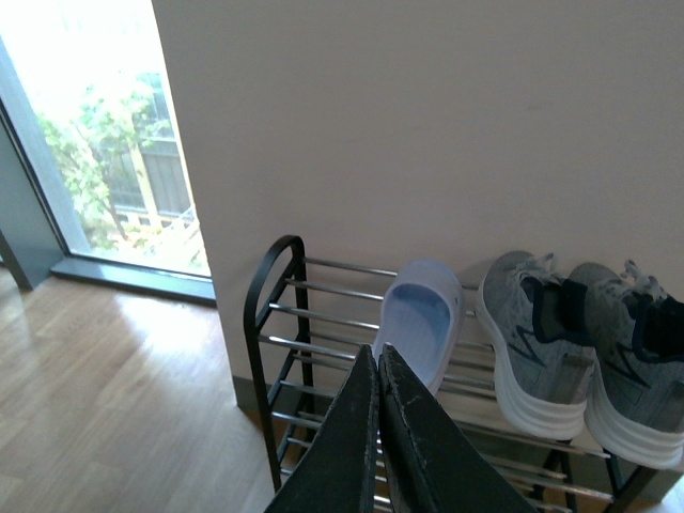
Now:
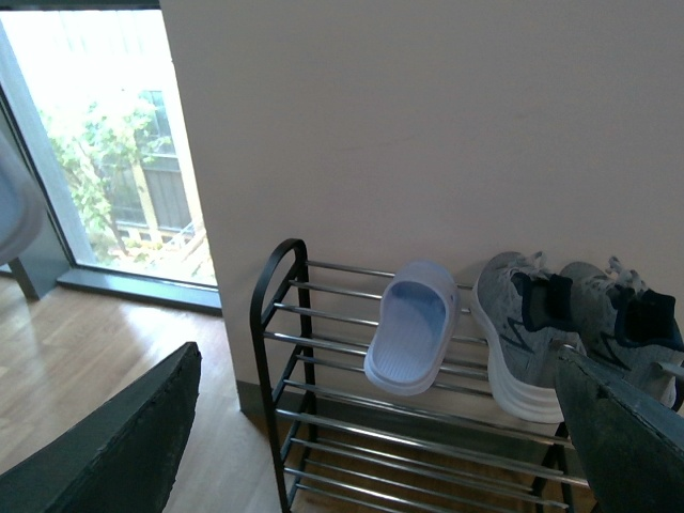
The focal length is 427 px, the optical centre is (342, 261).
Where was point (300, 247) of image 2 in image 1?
[298, 244]
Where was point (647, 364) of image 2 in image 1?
[668, 383]
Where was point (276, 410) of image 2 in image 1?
[271, 413]
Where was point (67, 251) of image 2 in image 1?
[61, 240]
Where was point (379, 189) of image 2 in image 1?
[381, 184]
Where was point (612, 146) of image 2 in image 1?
[631, 141]
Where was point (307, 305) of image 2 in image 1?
[304, 305]
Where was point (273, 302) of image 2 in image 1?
[268, 303]
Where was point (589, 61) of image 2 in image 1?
[610, 48]
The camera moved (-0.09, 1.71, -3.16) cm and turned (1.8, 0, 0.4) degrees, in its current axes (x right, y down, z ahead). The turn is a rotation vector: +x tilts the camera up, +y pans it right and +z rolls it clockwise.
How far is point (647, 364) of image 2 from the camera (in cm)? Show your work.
Match in image 1: (668, 383)
Lens distortion: small
Corrected for the turn = (668, 383) rotated by (-1.8, 0, -0.4) degrees = (672, 395)
Disparity in y = 395 - 364 = 31 px
Pixels from centre = 395 - 261 = 134 px
Depth = (focal length · move down - pixels from centre · move ahead) / disparity = (427 · 1.71 - 134 · (-3.16)) / 31 = (730.17 - (-423.44)) / 31 = 1153.61 / 31 = 37.2 cm
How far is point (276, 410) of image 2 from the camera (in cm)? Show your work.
Match in image 1: (271, 413)
Lens distortion: small
Corrected for the turn = (271, 413) rotated by (-1.8, 0, -0.4) degrees = (271, 429)
Disparity in y = 429 - 410 = 19 px
Pixels from centre = 429 - 261 = 168 px
Depth = (focal length · move down - pixels from centre · move ahead) / disparity = (427 · 1.71 - 168 · (-3.16)) / 19 = (730.17 - (-530.88)) / 19 = 1261.05 / 19 = 66.4 cm
